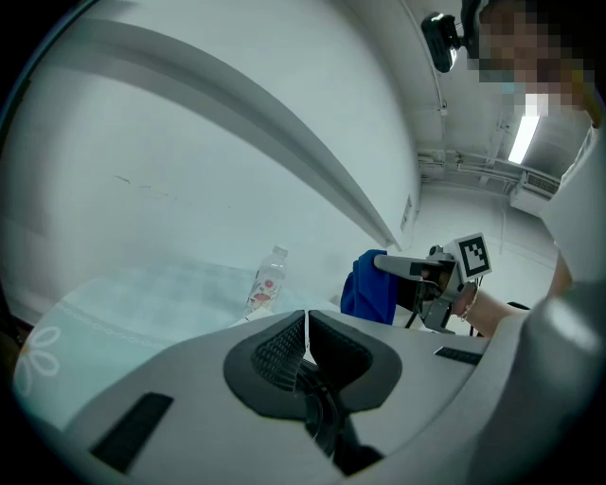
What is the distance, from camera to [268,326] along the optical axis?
82mm

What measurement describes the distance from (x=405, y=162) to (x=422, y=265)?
1.984 meters

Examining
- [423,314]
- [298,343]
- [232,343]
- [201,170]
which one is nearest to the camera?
[232,343]

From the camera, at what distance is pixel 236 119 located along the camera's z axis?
457 millimetres

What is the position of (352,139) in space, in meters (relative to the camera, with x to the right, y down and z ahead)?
(0.295, -0.609, 0.718)

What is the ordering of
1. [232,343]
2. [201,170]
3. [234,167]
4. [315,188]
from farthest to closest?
1. [315,188]
2. [234,167]
3. [201,170]
4. [232,343]

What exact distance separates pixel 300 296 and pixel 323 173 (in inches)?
28.59

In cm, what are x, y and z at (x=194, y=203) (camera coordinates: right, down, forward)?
(-42.6, -15.4, 47.6)

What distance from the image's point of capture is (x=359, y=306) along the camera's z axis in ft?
0.697

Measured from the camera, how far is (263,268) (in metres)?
0.341

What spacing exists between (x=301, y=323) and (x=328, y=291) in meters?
1.265

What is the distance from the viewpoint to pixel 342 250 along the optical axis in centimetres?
122.9

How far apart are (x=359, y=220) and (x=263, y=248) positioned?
945 mm

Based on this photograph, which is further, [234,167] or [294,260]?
[294,260]

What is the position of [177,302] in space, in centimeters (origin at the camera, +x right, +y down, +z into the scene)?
(-32.7, 15.8, 28.7)

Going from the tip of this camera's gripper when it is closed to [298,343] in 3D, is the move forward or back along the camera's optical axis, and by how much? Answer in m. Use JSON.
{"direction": "back", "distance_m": 0.019}

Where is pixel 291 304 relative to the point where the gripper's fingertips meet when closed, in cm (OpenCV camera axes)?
(-5.6, 20.1, 44.6)

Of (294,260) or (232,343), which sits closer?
(232,343)

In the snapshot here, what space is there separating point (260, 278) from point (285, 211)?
49.1cm

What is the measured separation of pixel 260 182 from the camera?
2.051 ft

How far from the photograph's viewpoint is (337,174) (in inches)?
32.93

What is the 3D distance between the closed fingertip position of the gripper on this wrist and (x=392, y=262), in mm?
164

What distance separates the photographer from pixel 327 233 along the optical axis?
3.400ft

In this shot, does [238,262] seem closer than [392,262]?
No

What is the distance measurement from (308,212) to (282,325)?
814 mm

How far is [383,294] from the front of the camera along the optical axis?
20.8cm

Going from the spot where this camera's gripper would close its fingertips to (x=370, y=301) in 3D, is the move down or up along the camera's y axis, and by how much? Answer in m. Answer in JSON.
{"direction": "down", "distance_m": 0.042}
